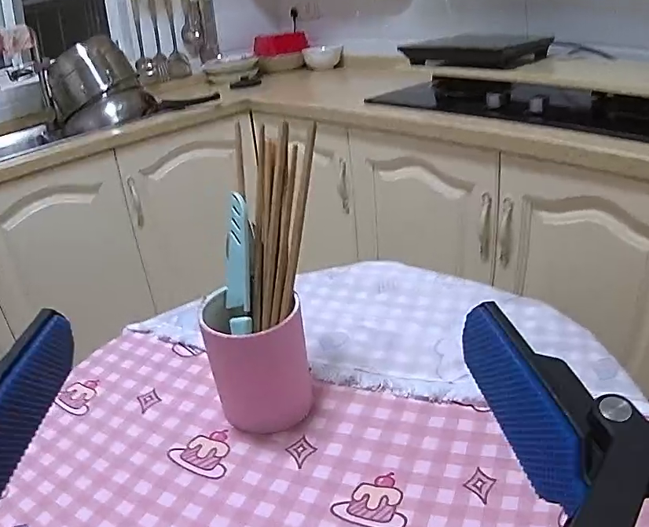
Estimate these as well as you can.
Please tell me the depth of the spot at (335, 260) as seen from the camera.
137.4 centimeters, roughly.
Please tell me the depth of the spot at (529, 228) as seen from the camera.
84.9 centimeters, roughly.
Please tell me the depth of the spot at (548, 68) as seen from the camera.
90.9 centimeters, roughly.
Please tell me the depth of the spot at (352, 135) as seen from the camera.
111.1 centimeters, roughly.
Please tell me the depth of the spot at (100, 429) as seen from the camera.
40.0 centimeters, roughly.
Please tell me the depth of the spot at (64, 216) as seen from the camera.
111.0 centimeters, roughly.
